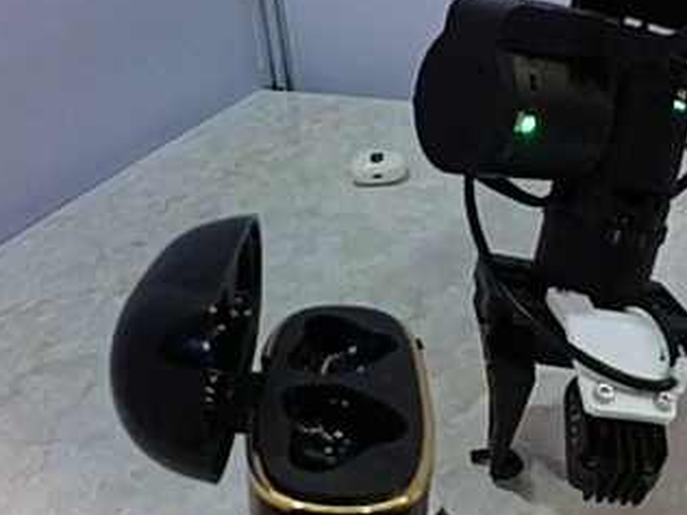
If I'm looking through this camera, how far away is the surface at (61, 209)? Reply in plain English. -> Maybe 72.4 centimetres.
Which is at less depth: the surface at (388, 16) or the surface at (625, 340)? Reply in plain English. -> The nearer one is the surface at (625, 340).
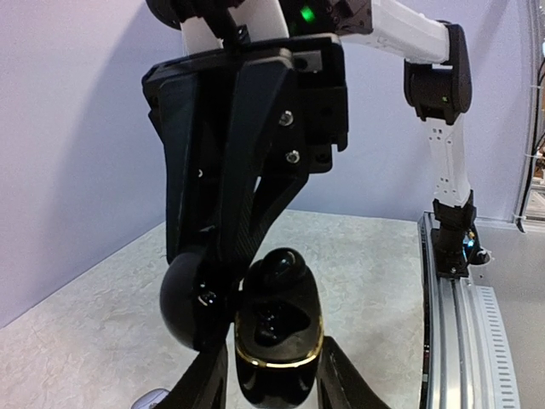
If I'm looking through this camera, how far away is the surface at (426, 365)? Reply in plain English. -> Maybe 31.1 centimetres.
Which is at less depth: the surface at (466, 394) or the surface at (490, 212)? Reply in plain English. -> The nearer one is the surface at (466, 394).
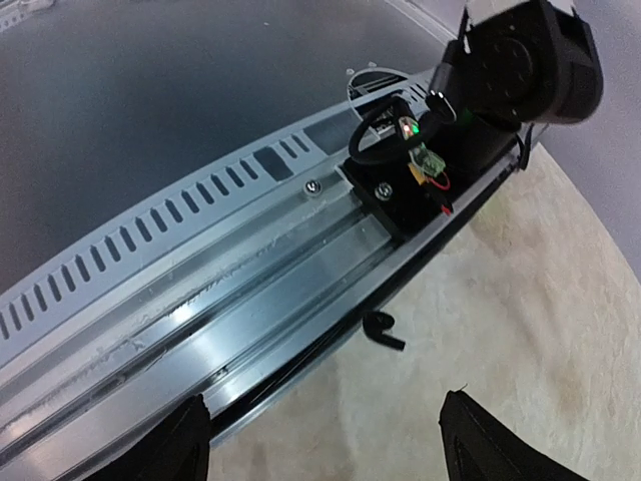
If I'm looking through this camera, how far away is the surface at (436, 282)? Reply in plain English. -> Maybe 21.8 centimetres.
Which is at less depth: the surface at (395, 230) or the surface at (559, 134)? Reply in plain English. -> The nearer one is the surface at (395, 230).
